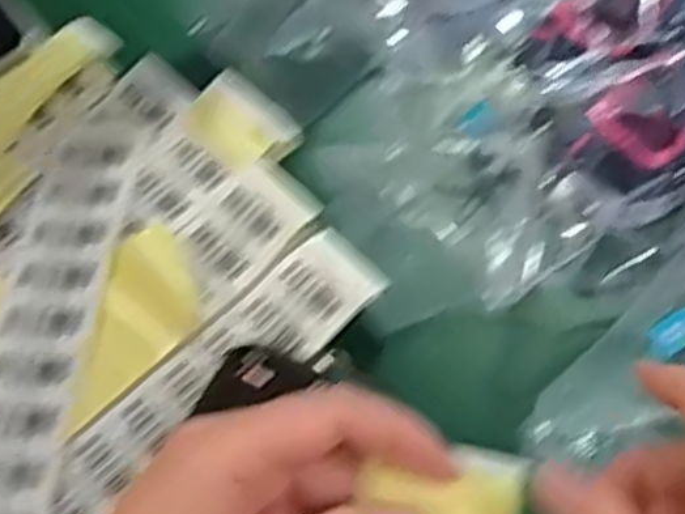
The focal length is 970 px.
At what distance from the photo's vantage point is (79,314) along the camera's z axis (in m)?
0.531

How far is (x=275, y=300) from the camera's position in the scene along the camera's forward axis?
0.522m

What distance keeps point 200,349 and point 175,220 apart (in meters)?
0.077

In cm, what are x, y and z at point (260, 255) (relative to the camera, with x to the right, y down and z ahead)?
(-3.9, -0.1, 53.1)

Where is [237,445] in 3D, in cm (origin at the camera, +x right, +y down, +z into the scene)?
(-2.9, 5.6, 30.2)

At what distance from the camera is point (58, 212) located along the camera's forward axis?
567mm

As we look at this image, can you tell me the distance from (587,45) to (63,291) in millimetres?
298

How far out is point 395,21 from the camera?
1.854ft

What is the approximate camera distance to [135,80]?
0.599 meters

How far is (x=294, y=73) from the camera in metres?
0.554

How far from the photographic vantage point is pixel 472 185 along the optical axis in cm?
54.3

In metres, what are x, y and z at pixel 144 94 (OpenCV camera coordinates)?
(-0.108, -0.093, 0.595)

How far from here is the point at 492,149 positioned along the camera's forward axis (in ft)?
1.772

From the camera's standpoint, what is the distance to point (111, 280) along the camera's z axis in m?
0.534

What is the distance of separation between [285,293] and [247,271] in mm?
24
